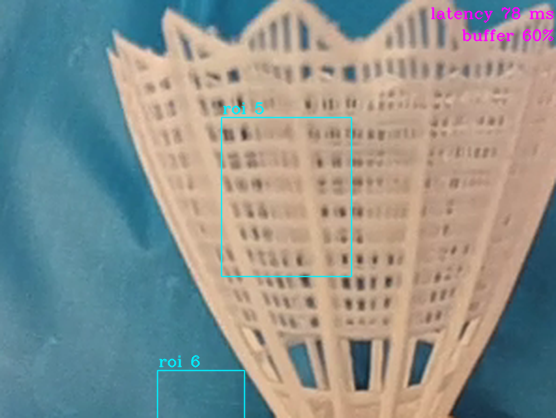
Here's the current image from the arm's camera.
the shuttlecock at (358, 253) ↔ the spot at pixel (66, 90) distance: 6.7 cm
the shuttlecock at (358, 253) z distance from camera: 6.6 cm
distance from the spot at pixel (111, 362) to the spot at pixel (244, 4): 6.7 cm
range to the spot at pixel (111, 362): 10.0 cm
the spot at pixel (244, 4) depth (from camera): 11.3 cm
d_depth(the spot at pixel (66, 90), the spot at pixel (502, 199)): 4.2 cm
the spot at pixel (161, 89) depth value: 6.4 cm
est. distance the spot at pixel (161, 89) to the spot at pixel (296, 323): 2.9 cm
